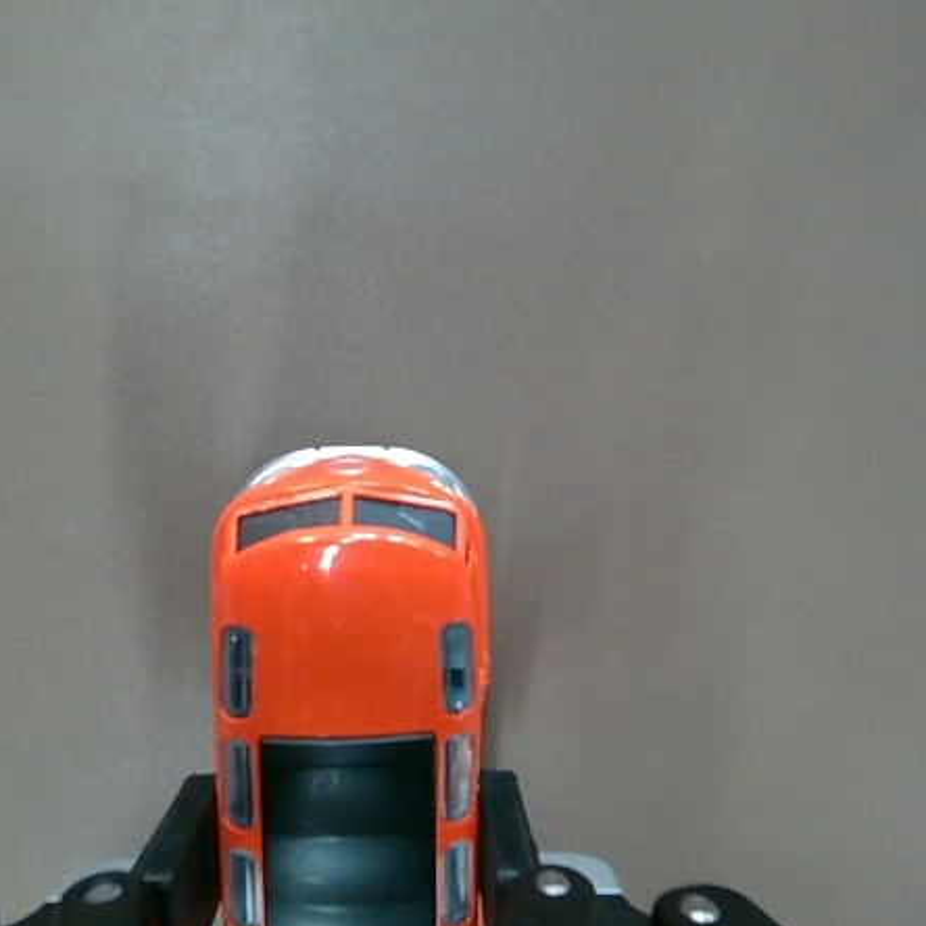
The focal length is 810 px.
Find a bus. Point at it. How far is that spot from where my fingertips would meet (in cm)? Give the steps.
Where the fingertips would meet: pixel (352, 815), depth ≈ 16.4 cm
Bus: pixel (347, 551), depth ≈ 12.5 cm
Ahead = object depth - fingertip depth = 12.5 - 16.4 = -3.9 cm
Right of the fingertips ≈ 0.2 cm
Down from the fingertips ≈ -5.6 cm
Total distance = sqrt(ahead^2 + right^2 + down^2) = sqrt((-3.9)^2 + 0.2^2 + (-5.6)^2) = 6.8 cm
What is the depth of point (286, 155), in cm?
15.9
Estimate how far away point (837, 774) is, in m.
0.18
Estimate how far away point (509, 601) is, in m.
0.17
